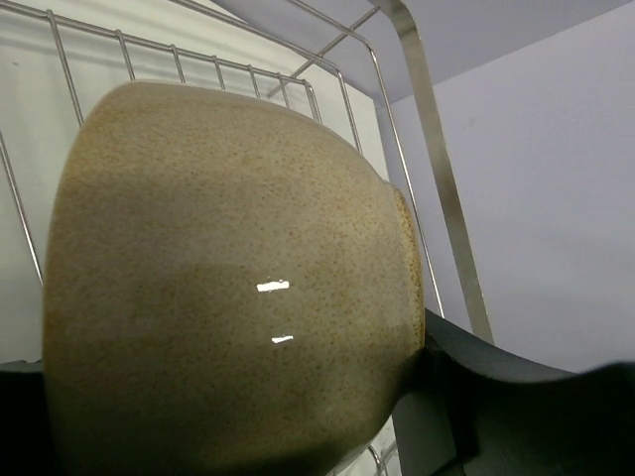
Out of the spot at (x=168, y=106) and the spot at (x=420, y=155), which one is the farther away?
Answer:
spot at (x=420, y=155)
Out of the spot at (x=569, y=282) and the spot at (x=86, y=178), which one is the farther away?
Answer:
spot at (x=569, y=282)
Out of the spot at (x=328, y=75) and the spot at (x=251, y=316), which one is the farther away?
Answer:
spot at (x=328, y=75)
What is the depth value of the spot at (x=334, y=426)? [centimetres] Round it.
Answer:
7
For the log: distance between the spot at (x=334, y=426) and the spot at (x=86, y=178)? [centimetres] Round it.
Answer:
6
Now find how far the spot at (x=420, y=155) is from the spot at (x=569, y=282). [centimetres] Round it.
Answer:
23
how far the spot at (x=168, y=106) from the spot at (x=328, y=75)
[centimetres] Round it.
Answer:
34
